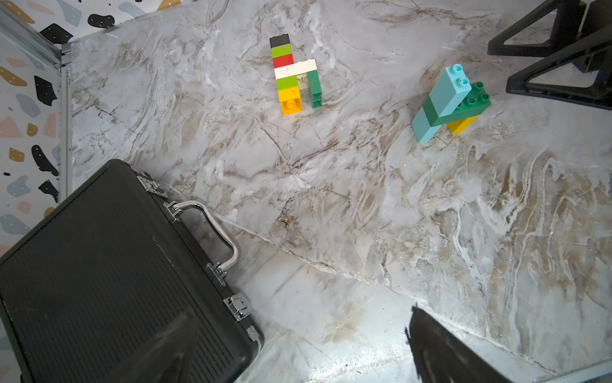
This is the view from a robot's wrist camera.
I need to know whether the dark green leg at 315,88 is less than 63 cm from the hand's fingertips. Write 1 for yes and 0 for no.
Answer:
1
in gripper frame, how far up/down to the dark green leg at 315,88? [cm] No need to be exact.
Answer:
Up by 8 cm
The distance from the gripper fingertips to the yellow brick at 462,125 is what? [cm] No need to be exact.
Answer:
33 cm
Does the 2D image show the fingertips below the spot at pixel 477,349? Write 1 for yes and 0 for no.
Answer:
0
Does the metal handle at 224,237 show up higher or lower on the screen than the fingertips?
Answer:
Higher
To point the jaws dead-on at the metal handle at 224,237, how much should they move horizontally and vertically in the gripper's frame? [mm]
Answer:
Left by 108 mm, down by 90 mm
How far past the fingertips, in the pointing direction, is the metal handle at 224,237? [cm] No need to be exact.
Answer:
18 cm
